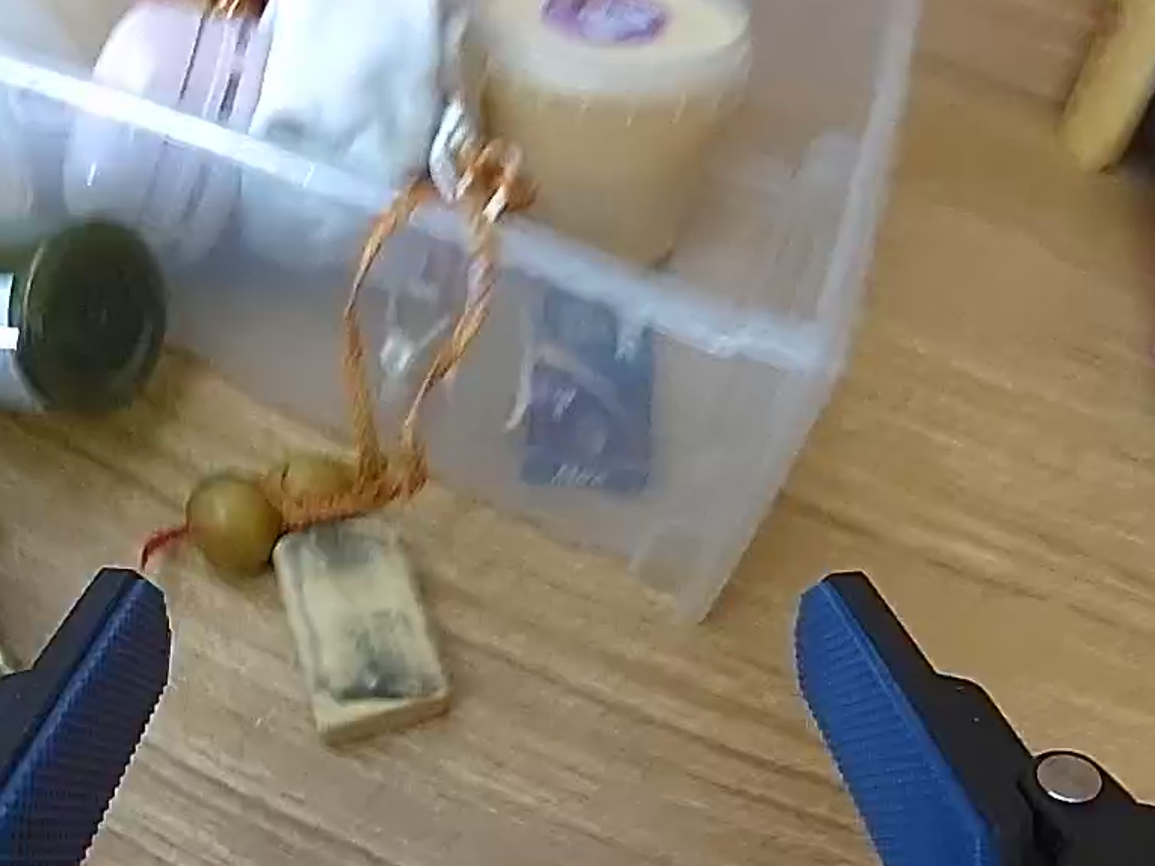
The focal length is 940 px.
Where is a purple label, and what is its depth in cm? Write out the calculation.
Position in the image: (588, 12)
Edges: (545, 3), (665, 27)
Span in pixels = √((665 - 545)² + (27 - 3)²) = 122 px
True span ≈ 2.9 cm
Distance from the camera = focal length × true span / span in pixels = 940 × 2.9 / 122 = 22.3 cm
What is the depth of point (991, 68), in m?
0.345
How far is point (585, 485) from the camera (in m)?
0.170
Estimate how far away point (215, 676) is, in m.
0.164
